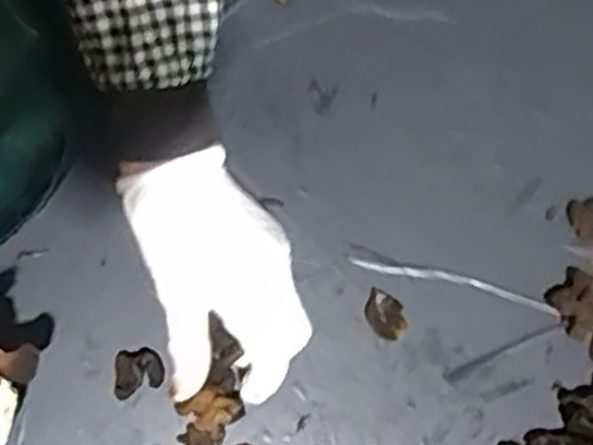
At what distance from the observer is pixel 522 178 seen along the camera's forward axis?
53.8 cm

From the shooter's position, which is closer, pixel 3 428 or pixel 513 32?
pixel 3 428

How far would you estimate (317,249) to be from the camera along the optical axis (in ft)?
1.71

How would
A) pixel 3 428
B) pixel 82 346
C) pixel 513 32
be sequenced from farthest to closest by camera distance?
pixel 513 32 > pixel 82 346 > pixel 3 428

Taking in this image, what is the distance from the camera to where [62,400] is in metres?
0.49

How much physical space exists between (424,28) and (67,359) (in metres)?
0.31

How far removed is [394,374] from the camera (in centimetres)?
51.0

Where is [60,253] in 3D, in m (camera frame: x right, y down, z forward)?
(-0.145, 0.019, 0.509)

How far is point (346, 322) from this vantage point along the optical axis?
51.4 cm

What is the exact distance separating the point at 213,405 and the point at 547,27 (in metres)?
0.33

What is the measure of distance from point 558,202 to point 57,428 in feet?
1.11

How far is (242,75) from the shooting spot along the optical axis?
0.55 metres

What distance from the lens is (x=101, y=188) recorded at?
0.51 m

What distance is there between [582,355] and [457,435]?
9.3 centimetres

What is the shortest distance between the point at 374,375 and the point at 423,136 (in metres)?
0.15

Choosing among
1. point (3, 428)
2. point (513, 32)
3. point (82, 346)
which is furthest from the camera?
point (513, 32)

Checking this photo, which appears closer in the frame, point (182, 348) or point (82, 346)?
point (182, 348)

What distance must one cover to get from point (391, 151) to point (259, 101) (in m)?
0.09

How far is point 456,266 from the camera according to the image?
0.53 m

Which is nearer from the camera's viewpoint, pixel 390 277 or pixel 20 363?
pixel 20 363

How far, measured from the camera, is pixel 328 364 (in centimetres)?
50.9

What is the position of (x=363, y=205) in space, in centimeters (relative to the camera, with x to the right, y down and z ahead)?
(4.2, -1.1, 52.7)

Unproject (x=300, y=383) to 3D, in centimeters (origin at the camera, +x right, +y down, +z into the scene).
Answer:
(0.2, 9.7, 50.4)
